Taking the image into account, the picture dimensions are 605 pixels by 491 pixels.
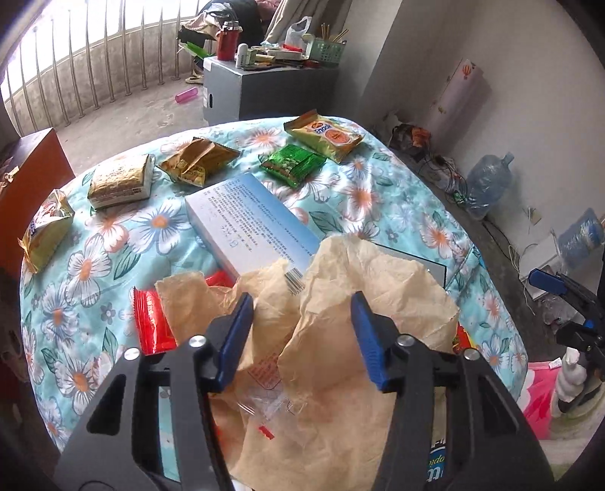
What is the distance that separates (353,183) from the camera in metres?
0.271

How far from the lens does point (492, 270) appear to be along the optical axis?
101.2 cm

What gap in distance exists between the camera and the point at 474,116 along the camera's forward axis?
105.2 centimetres

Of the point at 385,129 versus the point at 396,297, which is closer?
the point at 396,297

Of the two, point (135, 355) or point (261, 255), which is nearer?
point (135, 355)

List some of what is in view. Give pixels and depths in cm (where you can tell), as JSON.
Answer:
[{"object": "orange box", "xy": [30, 178]}, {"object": "light-blue box", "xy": [246, 223], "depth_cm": 17.7}, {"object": "floral quilt", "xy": [114, 234], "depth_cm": 16.6}, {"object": "grey cabinet", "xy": [242, 87], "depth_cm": 69.2}, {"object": "red wrapper", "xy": [153, 321], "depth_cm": 12.1}, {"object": "crumpled beige paper bag", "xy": [340, 302], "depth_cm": 12.2}]

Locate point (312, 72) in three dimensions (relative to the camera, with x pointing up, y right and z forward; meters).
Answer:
(0.749, 0.035, 0.843)

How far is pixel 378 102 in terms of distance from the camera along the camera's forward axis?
46.52 inches

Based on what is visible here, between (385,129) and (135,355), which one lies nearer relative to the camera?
(135,355)

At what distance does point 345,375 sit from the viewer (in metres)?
0.117

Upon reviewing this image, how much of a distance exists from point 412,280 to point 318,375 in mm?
80

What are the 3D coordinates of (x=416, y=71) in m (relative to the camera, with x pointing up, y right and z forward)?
(1.115, 0.741, 1.100)

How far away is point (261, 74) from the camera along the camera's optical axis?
2.286 ft

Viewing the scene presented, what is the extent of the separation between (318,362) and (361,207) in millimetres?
186

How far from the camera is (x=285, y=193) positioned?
24.8cm

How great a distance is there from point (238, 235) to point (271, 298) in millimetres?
61

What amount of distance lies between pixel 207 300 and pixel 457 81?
60.33 inches

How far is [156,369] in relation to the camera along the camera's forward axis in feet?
0.206
